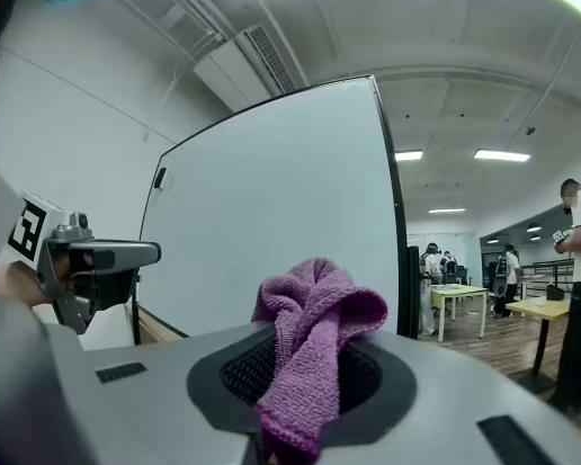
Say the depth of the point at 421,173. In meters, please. Depth: 3.736 meters.
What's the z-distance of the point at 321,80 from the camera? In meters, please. About 1.759 meters from the camera.
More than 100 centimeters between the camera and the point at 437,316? yes
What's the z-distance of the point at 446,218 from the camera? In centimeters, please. Maybe 401.9 centimeters.
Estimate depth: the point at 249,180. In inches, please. The camera is 20.3 inches from the point at 249,180.
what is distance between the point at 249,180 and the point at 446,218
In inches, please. Roughly 237.0 inches in a straight line.
